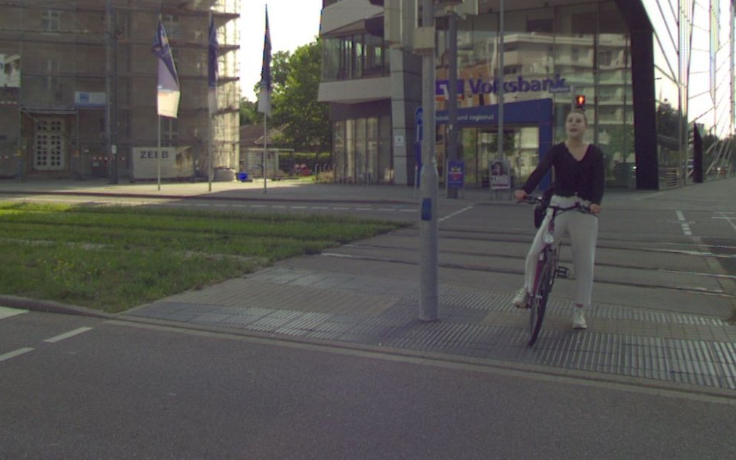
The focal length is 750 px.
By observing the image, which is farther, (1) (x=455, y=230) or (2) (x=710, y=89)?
(2) (x=710, y=89)

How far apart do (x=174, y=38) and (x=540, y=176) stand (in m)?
42.8

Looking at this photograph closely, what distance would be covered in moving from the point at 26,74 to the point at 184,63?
31.9ft

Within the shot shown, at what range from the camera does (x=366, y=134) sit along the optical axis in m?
43.4

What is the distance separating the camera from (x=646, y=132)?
31136mm

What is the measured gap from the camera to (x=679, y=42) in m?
37.8

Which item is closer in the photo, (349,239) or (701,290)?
(701,290)

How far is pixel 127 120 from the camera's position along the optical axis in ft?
155

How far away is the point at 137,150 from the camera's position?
4643 centimetres

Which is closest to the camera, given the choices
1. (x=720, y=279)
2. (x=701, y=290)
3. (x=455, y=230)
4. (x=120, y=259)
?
(x=701, y=290)

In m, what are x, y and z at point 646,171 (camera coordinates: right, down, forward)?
(11.39, -2.41, 31.61)

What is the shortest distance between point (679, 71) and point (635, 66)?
870 cm

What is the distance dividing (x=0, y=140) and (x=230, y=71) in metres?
14.4

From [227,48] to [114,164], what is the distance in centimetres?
1445

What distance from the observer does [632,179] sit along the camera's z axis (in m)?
34.1

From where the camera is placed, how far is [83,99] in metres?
44.6

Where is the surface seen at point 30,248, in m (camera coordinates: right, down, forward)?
(-5.49, 0.29, 11.97)

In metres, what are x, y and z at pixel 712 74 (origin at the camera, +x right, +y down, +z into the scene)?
(25.62, -11.38, 56.93)

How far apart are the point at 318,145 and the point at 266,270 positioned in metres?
64.6

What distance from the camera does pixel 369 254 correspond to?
11.5 m

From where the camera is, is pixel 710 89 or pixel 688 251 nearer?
pixel 688 251

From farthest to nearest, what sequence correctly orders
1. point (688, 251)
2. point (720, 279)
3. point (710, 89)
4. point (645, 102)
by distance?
1. point (710, 89)
2. point (645, 102)
3. point (688, 251)
4. point (720, 279)

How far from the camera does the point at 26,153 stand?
44943 mm
